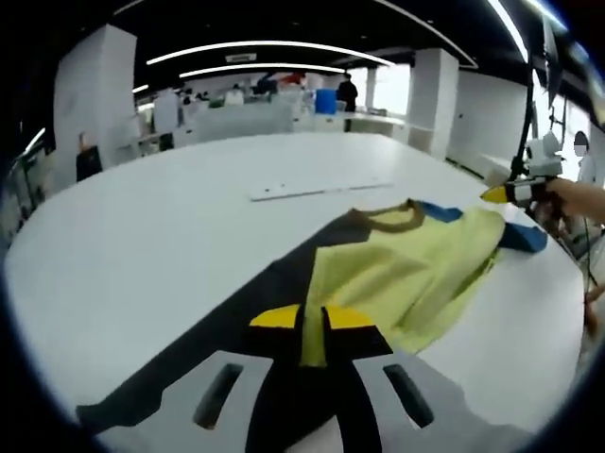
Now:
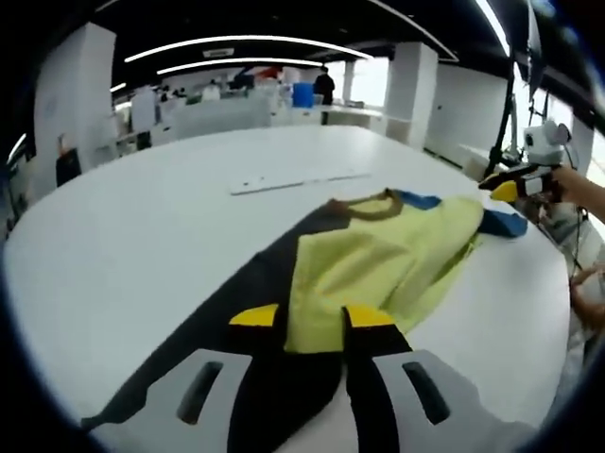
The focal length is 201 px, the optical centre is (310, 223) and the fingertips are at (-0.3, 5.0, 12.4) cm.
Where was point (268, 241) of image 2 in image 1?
[285, 250]
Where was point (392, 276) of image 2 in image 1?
[411, 293]
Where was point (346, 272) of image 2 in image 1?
[363, 287]
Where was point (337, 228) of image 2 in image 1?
[356, 241]
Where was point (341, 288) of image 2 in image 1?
[357, 302]
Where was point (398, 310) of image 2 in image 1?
[414, 327]
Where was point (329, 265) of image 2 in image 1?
[346, 279]
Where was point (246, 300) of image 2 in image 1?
[258, 309]
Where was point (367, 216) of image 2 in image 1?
[387, 228]
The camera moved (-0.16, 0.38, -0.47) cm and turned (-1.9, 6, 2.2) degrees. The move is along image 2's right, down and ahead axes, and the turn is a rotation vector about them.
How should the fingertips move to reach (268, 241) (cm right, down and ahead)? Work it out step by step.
Match in image 1: (285, 250)
Lens distortion: small
With the camera's turn undone = (285, 250) rotated by (1.9, -6, -2.2) degrees = (264, 245)
Disparity in x = 264 - 268 = -4 px, too small to triangulate
Estimated depth ≈ 24.1 cm
Right of the camera = (x - centre x) * depth / focal length = (268 - 310) * 24.1 / 201 = -5.0 cm
Down from the camera = (y - centre y) * depth / focal length = (241 - 223) * 24.1 / 201 = 2.2 cm
Offset = (right, down, depth) - fingertips = (-5.0, 2.2, 24.1) - (-0.3, 5.0, 12.4) = (-4.7, -2.8, 11.7) cm
Is that point where the fingertips would close? no
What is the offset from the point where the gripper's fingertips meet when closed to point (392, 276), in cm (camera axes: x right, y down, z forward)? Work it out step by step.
Match in image 1: (411, 293)
Lens distortion: too large to triangulate
Estimated depth ≈ 16.7 cm
Right of the camera ≈ 7.5 cm
Down from the camera ≈ 4.9 cm
Offset = (right, down, depth) - fingertips = (7.5, 4.9, 16.7) - (-0.3, 5.0, 12.4) = (7.8, -0.1, 4.3) cm
Is that point where the fingertips would close? no
